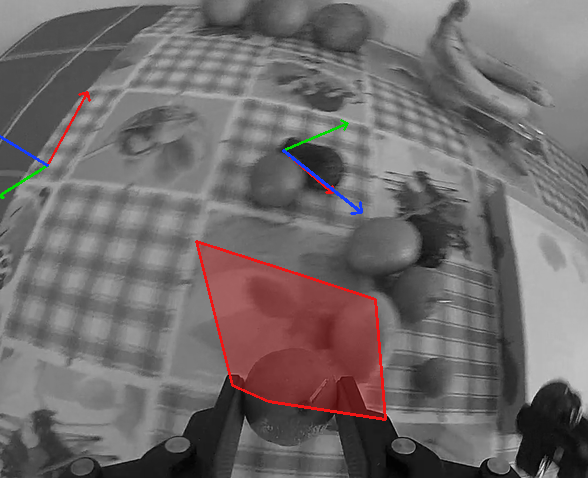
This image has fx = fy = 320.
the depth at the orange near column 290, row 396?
0.10 metres
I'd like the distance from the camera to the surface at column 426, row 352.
0.20 metres
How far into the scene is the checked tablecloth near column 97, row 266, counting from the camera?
0.18 metres
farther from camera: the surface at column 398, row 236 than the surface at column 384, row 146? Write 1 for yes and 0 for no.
0
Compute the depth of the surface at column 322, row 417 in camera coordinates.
0.10 metres
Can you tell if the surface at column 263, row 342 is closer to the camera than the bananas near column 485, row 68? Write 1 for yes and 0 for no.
1
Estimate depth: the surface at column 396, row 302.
0.20 metres
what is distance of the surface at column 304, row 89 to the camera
0.31 metres
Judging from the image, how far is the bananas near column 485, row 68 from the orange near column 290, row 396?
0.45 metres
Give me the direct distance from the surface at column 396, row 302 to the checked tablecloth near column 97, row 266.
0.20 metres
